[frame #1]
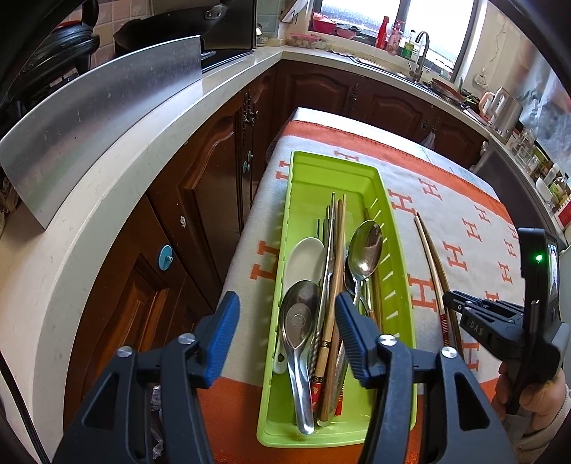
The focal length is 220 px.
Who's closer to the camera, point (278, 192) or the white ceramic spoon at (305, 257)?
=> the white ceramic spoon at (305, 257)
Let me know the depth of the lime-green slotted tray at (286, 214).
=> 19.7cm
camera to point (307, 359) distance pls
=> 15.9cm
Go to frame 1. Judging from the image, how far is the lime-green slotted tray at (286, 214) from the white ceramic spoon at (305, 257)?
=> 4.3cm
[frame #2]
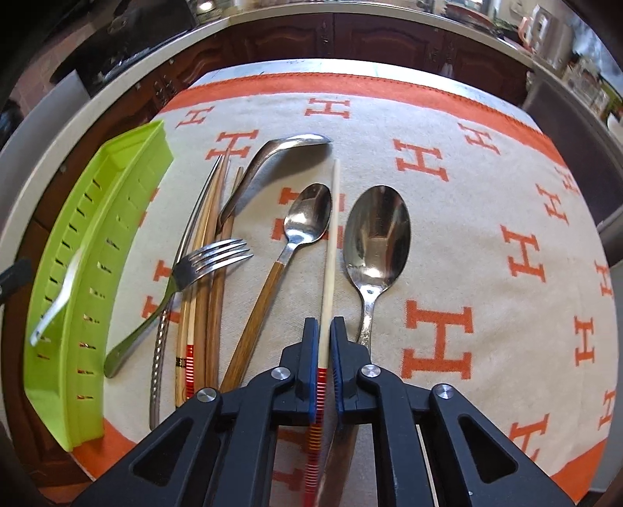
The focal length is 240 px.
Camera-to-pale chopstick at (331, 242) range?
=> 15.0cm
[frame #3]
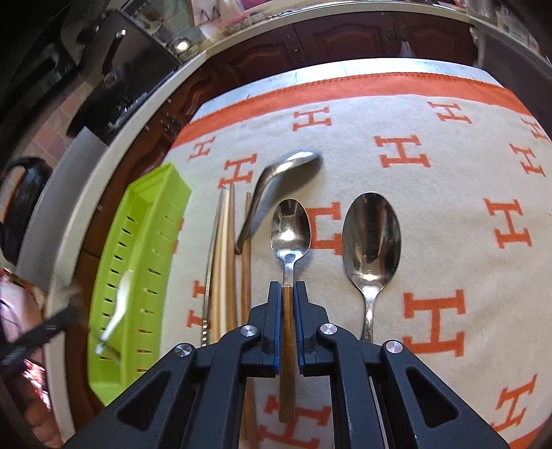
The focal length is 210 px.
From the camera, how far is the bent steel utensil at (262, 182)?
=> 17.6cm
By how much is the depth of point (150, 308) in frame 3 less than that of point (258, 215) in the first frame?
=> 8.2cm
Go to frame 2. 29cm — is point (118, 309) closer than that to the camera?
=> yep
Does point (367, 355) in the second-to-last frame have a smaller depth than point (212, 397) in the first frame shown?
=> yep
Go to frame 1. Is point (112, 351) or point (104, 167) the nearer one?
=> point (104, 167)
